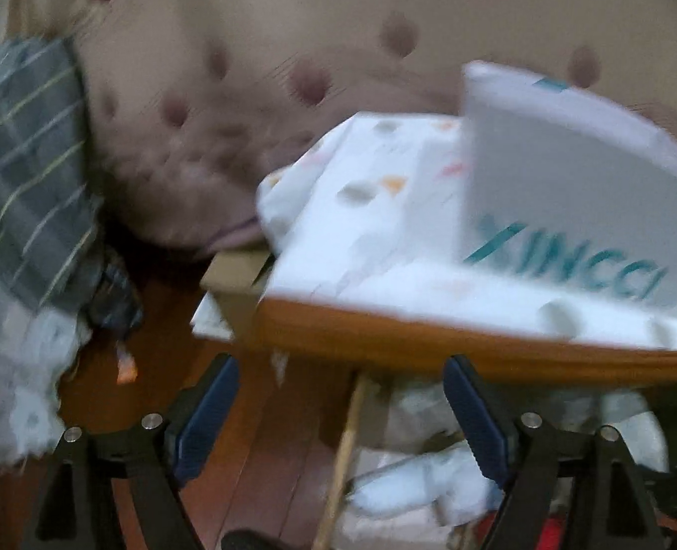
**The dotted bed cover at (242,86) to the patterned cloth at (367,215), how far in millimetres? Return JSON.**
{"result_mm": 359}

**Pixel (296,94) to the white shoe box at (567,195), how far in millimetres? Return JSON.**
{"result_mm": 435}

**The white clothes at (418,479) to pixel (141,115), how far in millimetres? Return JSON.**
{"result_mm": 729}

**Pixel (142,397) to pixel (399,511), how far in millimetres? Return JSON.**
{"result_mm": 692}

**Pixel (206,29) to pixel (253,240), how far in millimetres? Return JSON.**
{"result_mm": 420}

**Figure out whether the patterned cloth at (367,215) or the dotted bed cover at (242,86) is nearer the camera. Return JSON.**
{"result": "patterned cloth"}

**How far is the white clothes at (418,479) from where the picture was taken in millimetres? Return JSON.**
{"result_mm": 233}

